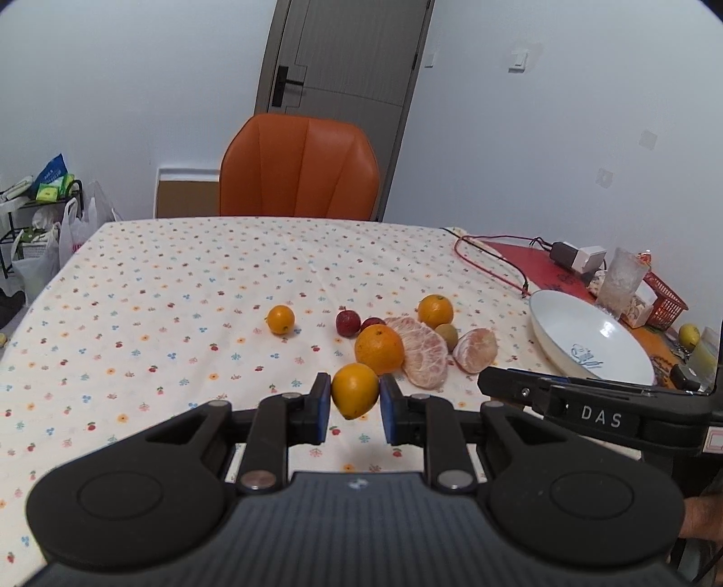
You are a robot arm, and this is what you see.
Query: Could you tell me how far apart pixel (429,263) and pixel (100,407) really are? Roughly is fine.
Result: about 469 millimetres
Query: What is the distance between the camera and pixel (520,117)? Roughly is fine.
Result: about 1060 millimetres
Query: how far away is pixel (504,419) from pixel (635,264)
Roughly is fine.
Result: about 568 millimetres
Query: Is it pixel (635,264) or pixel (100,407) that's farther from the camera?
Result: pixel (635,264)
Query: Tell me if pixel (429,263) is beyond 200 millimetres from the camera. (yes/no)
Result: yes
